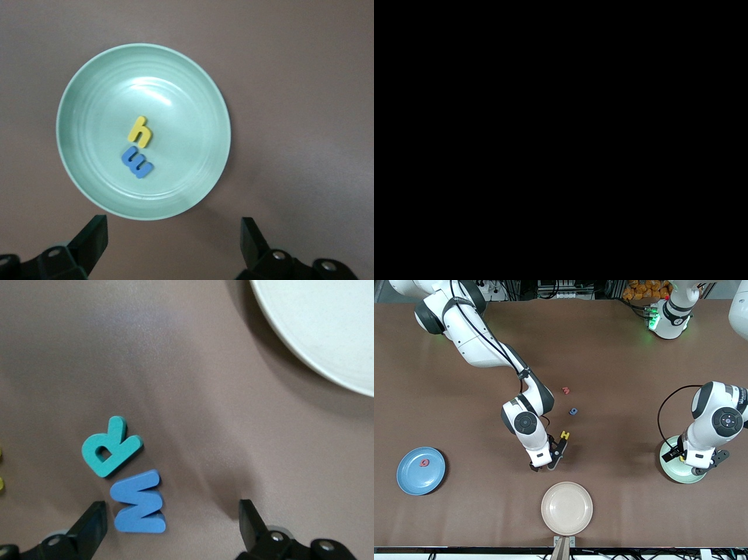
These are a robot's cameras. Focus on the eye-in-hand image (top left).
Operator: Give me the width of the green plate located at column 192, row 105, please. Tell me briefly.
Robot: The breadth of the green plate located at column 192, row 105 is about 19.9 cm.
